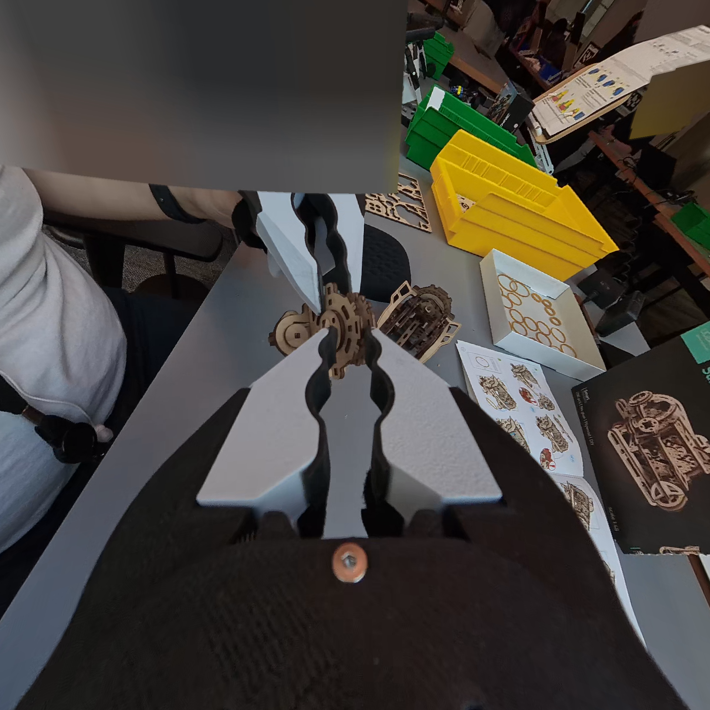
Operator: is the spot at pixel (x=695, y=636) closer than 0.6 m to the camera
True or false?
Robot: True.
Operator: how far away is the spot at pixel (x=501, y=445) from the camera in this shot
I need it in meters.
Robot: 0.076 m.
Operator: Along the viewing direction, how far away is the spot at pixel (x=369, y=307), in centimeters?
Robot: 15.5 cm.
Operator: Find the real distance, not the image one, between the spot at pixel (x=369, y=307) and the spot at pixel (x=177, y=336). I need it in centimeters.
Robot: 32.9 cm.
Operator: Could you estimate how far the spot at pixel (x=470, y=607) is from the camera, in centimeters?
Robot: 4.5 cm.
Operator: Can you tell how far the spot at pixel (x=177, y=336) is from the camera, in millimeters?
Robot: 384 mm.
